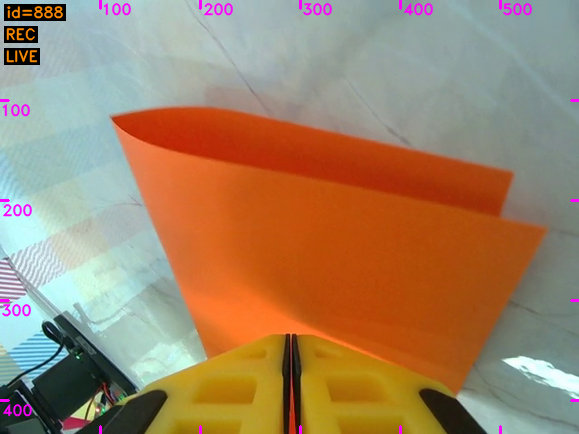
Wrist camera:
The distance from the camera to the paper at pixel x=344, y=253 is seven centimetres.
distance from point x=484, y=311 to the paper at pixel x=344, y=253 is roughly three centimetres
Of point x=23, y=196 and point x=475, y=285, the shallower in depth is point x=475, y=285.
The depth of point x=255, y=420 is five centimetres.
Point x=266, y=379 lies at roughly seven centimetres from the camera.
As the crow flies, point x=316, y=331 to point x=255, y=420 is four centimetres.
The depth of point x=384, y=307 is seven centimetres.
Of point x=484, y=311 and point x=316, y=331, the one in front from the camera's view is point x=484, y=311.
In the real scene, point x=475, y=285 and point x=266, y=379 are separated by four centimetres, point to point.
